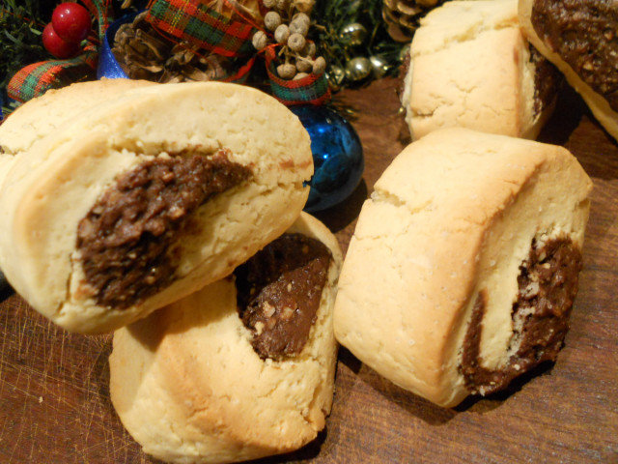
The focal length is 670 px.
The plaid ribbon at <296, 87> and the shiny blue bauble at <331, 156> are 2.5 centimeters apart.
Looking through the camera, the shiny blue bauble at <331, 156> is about 19.0 centimeters away.
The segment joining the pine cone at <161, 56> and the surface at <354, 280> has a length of 9.4 centimeters.
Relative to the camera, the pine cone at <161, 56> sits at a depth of 20.4 centimeters.
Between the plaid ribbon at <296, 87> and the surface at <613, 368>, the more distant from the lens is the plaid ribbon at <296, 87>.
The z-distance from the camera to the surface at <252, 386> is 16.4 centimeters.
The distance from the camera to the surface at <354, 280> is 16.7 centimeters.
